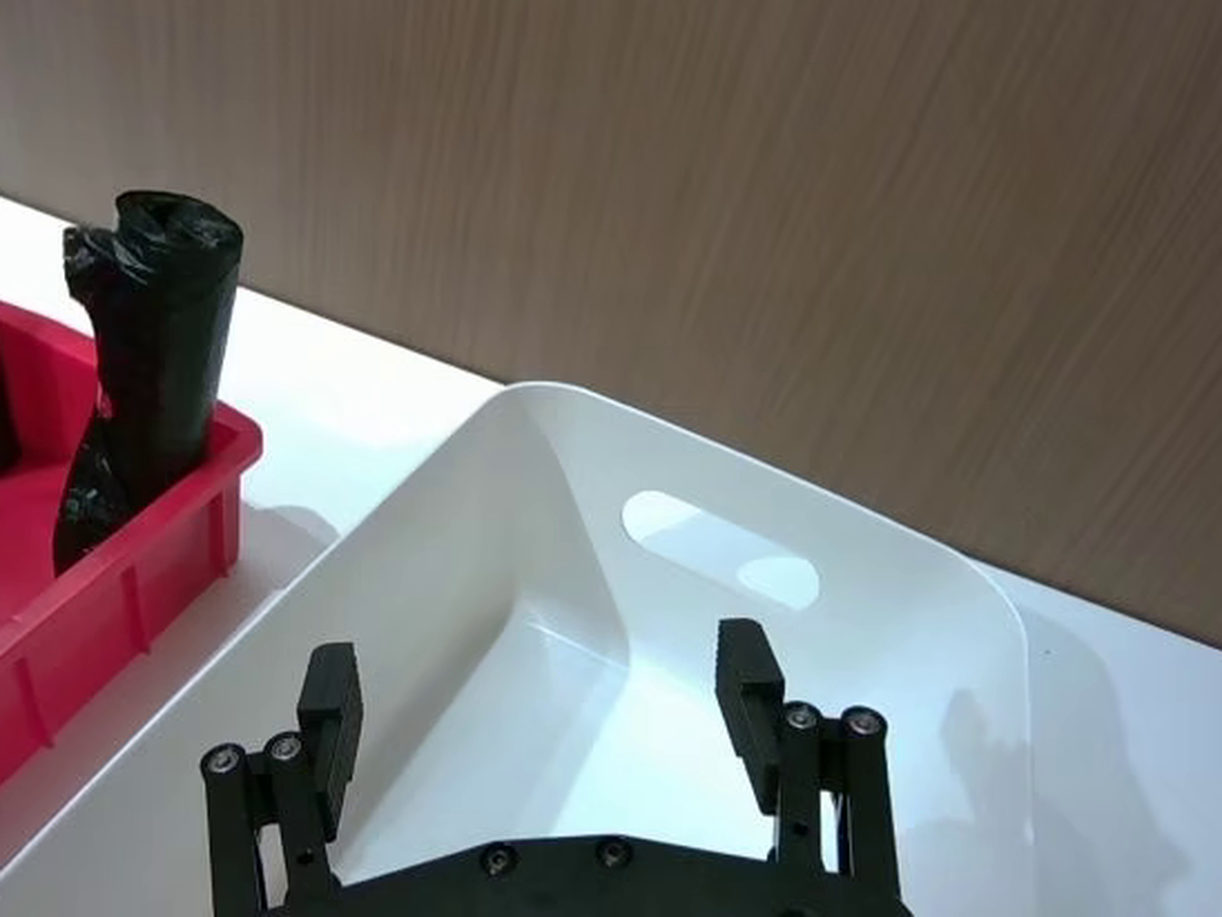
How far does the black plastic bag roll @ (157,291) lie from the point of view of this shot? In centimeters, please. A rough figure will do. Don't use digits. Twenty-eight centimetres.
